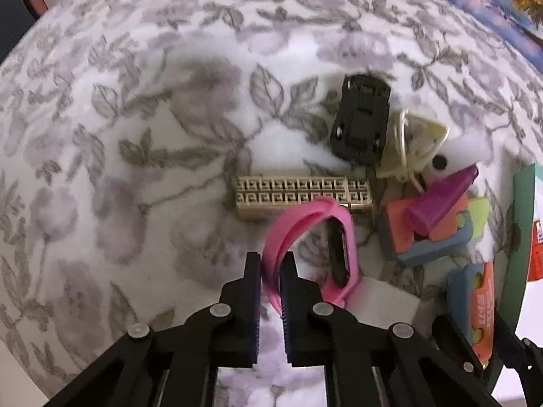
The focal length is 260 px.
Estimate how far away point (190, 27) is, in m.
0.212
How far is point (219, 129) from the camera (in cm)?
17.6
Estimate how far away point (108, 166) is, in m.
0.170
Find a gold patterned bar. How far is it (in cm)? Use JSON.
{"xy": [301, 194], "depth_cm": 14.8}
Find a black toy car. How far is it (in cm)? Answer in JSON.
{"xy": [361, 118], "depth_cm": 14.9}
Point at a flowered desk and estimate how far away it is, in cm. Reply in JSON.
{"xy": [106, 139], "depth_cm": 17.7}
